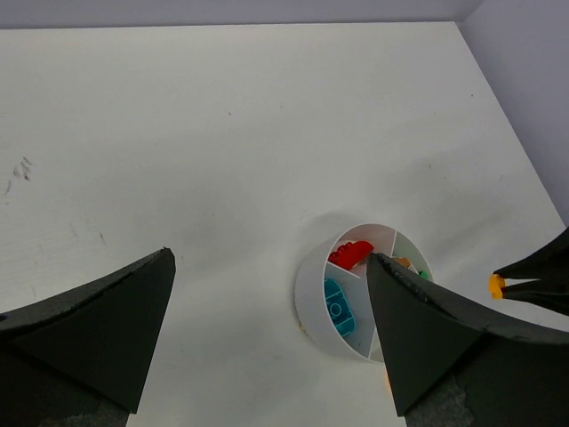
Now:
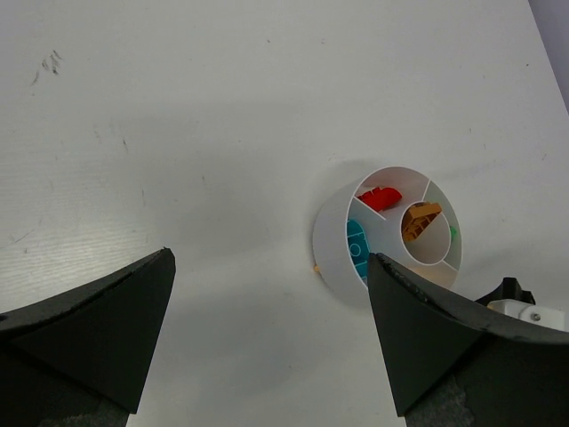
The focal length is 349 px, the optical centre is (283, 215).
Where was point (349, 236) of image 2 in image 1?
[328, 297]
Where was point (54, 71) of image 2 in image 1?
[26, 177]
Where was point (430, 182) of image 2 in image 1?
[397, 232]
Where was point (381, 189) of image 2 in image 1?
[354, 242]
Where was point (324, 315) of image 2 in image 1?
[316, 371]
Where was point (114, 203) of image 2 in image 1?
hidden
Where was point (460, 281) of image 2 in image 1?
hidden
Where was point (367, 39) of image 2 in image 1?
[322, 96]
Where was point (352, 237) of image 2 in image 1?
[332, 298]
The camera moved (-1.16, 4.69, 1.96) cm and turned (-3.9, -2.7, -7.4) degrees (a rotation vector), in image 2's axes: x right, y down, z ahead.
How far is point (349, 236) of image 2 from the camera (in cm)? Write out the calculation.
Same point in image 1: (328, 297)
Lens distortion: small
With the camera's turn undone = (328, 297) rotated by (3.9, 2.7, 7.4) degrees = (335, 279)
Shift in y = 279 - 236 = 43 px
Pixels from centre = 279 - 215 = 64 px
Depth = (focal length * move down - pixels from centre * move ahead) / shift = (349 * 4.69 - 64 * 1.96) / 43 = (1636.81 - 125.44) / 43 = 1511.37 / 43 = 35.1 cm
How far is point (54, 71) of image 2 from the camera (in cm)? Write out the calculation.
Same point in image 1: (26, 177)
Lens distortion: small
With the camera's turn undone = (26, 177) rotated by (3.9, 2.7, 7.4) degrees = (56, 123)
Shift in y = 123 - 71 = 52 px
Pixels from centre = 123 - 215 = -92 px
Depth = (focal length * move down - pixels from centre * move ahead) / shift = (349 * 4.69 - (-92) * 1.96) / 52 = (1636.81 - (-180.32)) / 52 = 1817.13 / 52 = 34.9 cm
